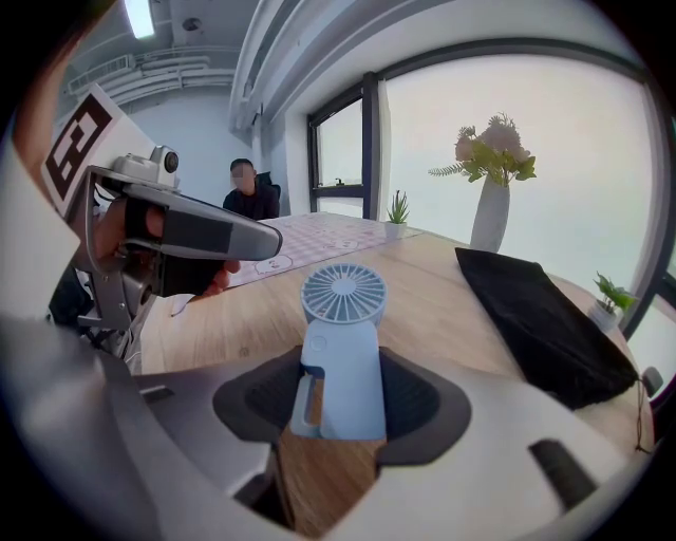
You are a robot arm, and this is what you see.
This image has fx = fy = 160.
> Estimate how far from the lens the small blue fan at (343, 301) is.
around 11.2 cm
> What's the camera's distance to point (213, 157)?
around 159.9 cm
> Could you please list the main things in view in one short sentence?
In view are two grippers, a light blue handheld fan, a black cloth bag, a vase of flowers, two small potted plants, a checked cloth, a wooden table, windows and a seated person.
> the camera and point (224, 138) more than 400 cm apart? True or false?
false
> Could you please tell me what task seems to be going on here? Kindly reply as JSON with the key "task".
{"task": "using a hand-held gripper to handle an object at a table"}
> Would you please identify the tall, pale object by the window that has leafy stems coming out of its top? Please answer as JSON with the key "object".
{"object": "vase"}
